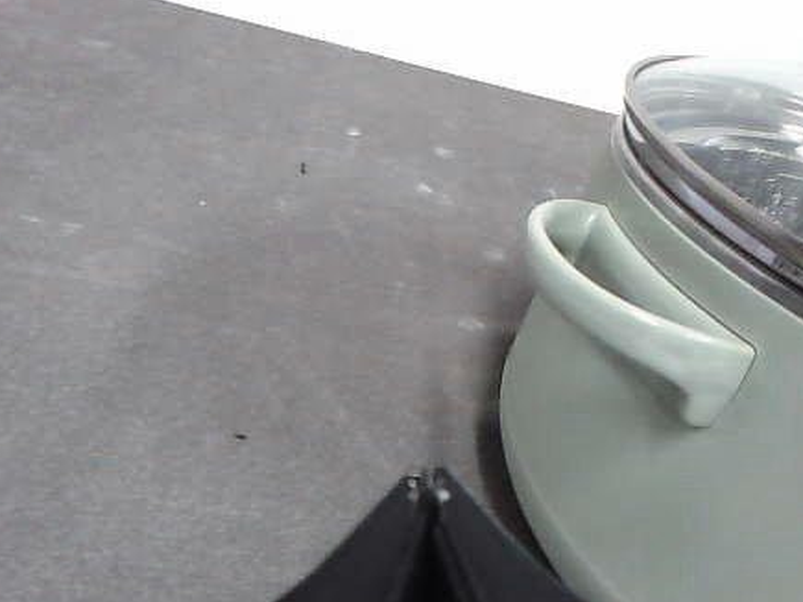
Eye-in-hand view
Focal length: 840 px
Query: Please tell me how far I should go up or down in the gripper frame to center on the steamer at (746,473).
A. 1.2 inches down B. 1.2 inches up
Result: A
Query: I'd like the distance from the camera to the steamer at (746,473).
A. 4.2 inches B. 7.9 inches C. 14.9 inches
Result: B
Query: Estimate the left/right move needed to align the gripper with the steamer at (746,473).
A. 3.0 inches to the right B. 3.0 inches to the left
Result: A
